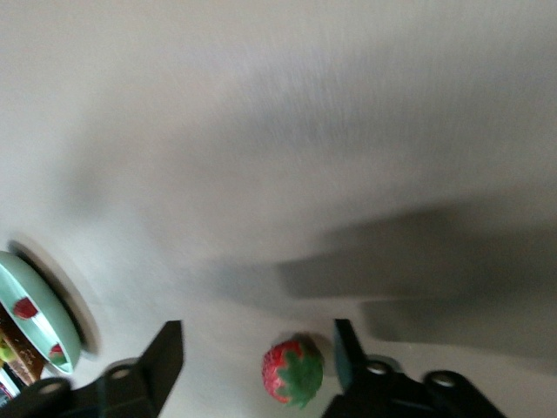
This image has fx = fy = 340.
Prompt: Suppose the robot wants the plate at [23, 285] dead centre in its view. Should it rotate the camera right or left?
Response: left

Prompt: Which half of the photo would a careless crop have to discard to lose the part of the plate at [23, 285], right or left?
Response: left

